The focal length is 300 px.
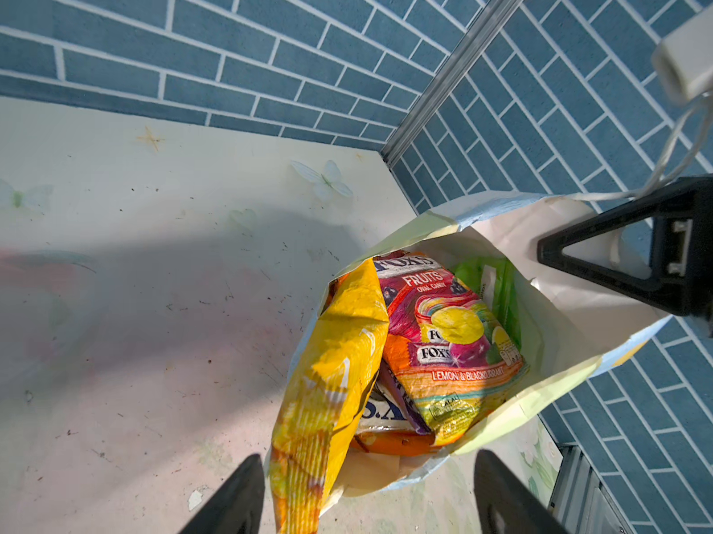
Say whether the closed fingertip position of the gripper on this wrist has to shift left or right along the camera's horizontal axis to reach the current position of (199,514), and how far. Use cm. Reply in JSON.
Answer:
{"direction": "left", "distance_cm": 4.0}

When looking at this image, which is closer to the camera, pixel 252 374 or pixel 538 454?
pixel 252 374

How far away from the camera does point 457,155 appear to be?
66.7 centimetres

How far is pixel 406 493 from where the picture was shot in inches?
12.90

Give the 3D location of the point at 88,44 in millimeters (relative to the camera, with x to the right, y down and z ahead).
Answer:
(-271, -211, 337)

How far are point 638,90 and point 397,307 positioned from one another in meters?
0.55

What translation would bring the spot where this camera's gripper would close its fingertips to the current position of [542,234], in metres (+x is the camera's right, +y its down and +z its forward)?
(0.120, -0.077, 0.105)

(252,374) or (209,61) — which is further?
(209,61)

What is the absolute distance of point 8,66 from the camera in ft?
1.05

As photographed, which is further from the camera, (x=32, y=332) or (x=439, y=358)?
(x=32, y=332)

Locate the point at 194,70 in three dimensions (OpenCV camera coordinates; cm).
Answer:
(-20.2, -22.8, 40.5)

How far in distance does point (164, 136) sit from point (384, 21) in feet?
1.16

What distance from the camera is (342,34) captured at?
46.7 centimetres

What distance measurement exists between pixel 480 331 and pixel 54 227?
0.37 meters

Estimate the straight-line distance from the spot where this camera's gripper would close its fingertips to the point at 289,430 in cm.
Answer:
2.6

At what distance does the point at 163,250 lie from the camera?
326 mm

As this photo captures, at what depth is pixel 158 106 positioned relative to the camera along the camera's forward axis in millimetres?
417

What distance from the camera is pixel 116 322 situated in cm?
27.0

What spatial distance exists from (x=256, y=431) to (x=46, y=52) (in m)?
0.41

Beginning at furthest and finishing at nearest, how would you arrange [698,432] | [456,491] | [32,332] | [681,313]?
1. [698,432]
2. [456,491]
3. [32,332]
4. [681,313]

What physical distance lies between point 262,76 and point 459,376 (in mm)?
465

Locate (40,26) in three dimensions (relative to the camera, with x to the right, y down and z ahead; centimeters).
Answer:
(-29.0, -20.8, 31.0)

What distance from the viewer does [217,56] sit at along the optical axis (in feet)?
1.33

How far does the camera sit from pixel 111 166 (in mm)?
344

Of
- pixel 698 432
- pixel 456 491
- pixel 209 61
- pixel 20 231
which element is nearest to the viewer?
pixel 20 231

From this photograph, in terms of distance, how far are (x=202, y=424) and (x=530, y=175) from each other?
24.89 inches

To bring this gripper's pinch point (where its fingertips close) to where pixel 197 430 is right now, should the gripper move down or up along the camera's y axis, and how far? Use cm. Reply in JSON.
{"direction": "down", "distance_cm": 7.6}
